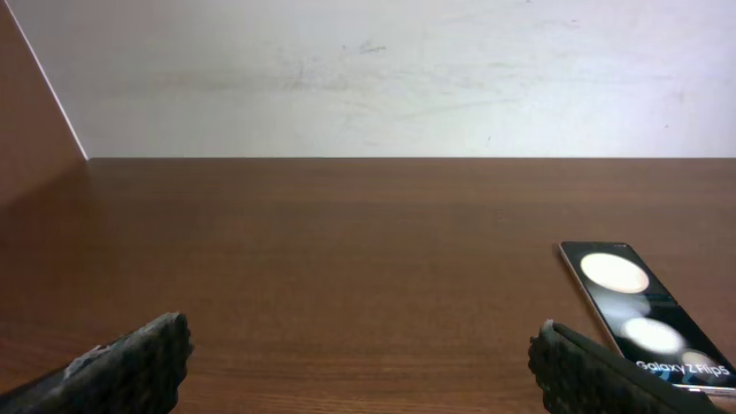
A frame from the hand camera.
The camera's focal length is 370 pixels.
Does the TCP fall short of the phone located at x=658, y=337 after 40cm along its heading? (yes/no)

No

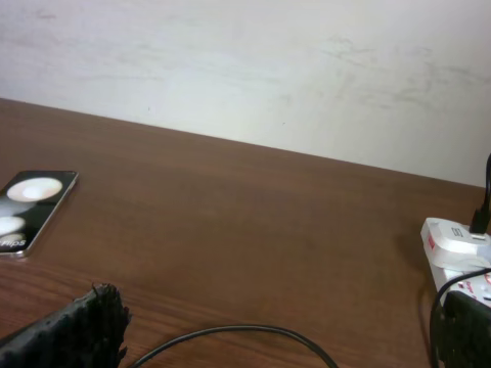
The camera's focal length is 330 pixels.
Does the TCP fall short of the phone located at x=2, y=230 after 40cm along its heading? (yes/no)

No

